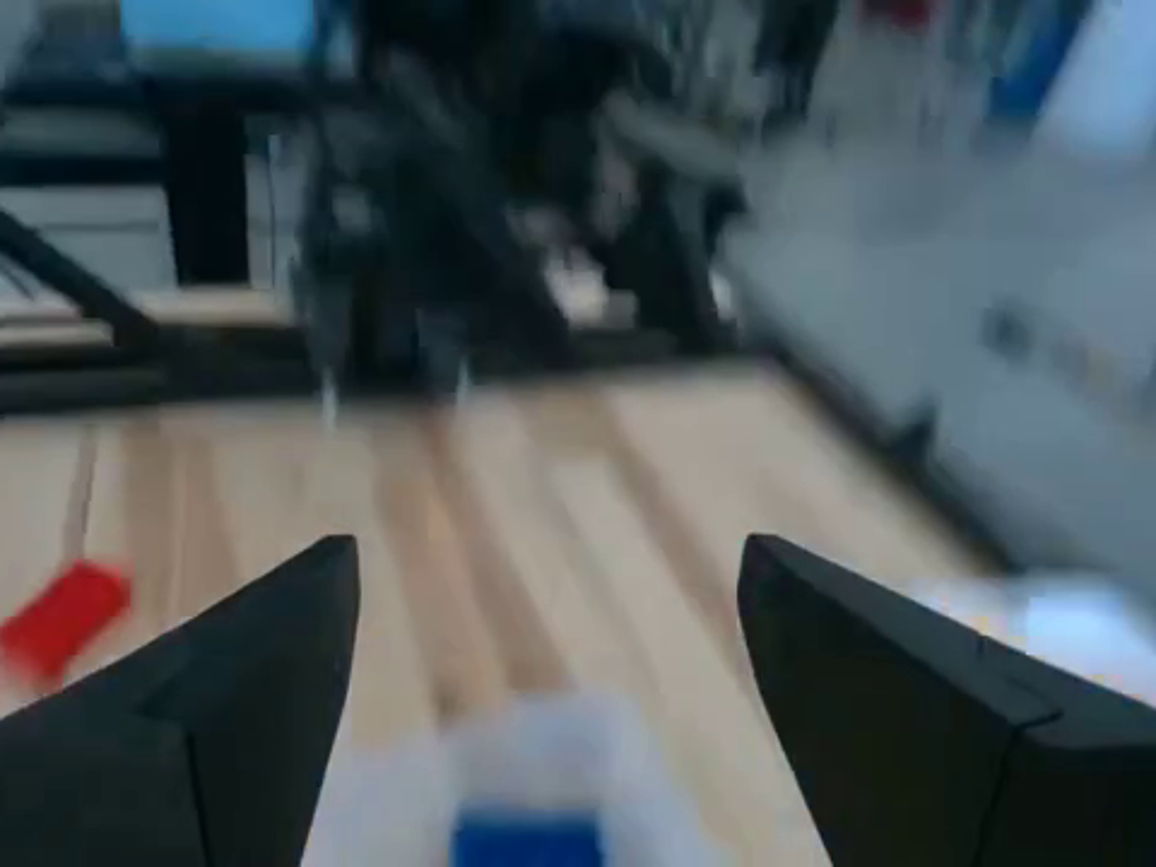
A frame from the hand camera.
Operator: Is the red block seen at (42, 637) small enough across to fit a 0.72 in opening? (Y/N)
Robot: N
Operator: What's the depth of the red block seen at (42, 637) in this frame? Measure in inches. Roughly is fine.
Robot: 15
